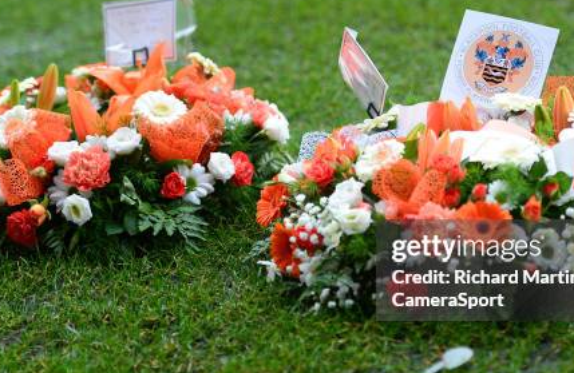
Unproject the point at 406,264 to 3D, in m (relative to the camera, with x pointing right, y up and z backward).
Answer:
(0.35, -0.23, -2.76)

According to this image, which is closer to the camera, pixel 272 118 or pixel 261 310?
pixel 261 310

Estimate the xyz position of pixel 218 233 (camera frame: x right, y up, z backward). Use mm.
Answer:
(-246, -169, -3441)

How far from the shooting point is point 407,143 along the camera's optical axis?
115 inches

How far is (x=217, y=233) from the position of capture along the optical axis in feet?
11.3

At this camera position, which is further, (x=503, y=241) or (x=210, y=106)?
(x=210, y=106)

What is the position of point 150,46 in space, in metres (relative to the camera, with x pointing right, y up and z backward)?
(-0.58, 0.60, -4.07)

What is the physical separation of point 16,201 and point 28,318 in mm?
425

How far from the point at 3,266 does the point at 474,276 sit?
1.65 m

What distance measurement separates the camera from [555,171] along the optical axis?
9.17 ft

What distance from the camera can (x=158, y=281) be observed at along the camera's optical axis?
3.18 metres

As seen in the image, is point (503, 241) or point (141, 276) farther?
point (141, 276)

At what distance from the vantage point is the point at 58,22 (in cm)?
669

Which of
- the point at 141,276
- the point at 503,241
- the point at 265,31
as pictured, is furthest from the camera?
the point at 265,31

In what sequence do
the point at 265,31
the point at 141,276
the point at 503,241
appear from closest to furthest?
1. the point at 503,241
2. the point at 141,276
3. the point at 265,31

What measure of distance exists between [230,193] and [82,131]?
58 centimetres

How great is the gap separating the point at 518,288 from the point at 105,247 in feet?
4.71

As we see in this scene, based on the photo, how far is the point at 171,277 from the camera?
10.6ft

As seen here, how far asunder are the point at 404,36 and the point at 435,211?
3.12 metres

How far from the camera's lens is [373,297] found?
9.22 ft

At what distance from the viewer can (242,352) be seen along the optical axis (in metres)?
2.80

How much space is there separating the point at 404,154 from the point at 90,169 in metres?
1.06

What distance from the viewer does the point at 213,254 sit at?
3328 mm
